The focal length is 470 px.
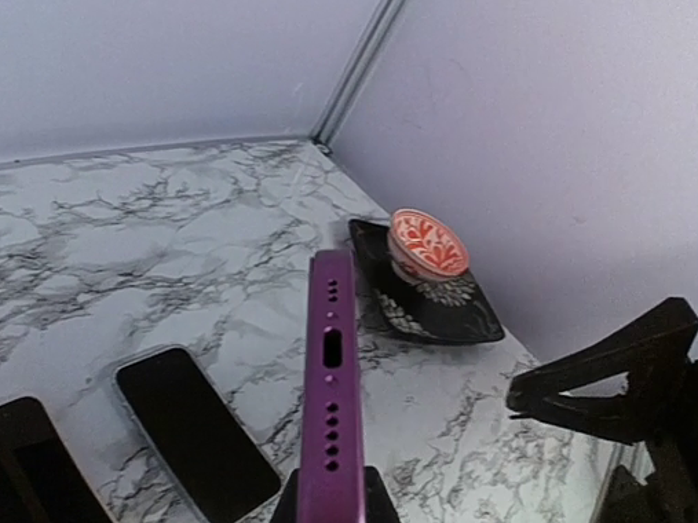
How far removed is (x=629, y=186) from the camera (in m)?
0.568

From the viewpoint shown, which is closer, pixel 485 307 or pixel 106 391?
pixel 106 391

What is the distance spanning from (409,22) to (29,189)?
2.067ft

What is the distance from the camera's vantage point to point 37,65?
39.1 cm

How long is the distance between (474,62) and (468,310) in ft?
1.249

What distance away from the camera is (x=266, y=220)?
56.8cm

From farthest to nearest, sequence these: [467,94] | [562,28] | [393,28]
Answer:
1. [393,28]
2. [467,94]
3. [562,28]

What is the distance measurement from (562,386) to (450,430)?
13.03 inches

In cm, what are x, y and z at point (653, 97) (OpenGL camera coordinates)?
(41.9, 22.0, -51.7)

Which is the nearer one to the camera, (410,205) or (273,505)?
(273,505)

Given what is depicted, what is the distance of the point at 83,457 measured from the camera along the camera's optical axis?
0.270m

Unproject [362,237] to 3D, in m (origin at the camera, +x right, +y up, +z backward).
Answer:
(0.018, 0.031, -0.607)

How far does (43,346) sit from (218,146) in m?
0.413

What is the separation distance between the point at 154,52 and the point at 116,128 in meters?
0.112

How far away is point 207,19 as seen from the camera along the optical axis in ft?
1.682

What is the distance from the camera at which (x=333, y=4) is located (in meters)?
0.638

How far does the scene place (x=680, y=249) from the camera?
0.538m

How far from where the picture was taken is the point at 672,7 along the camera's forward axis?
0.462 metres

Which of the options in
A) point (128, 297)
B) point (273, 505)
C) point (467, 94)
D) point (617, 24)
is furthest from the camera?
point (467, 94)

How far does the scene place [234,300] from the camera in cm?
45.2

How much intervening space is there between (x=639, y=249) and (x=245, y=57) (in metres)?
0.624

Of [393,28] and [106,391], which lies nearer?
[106,391]

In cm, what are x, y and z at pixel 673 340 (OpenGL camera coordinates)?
(12.1, -3.0, -14.3)
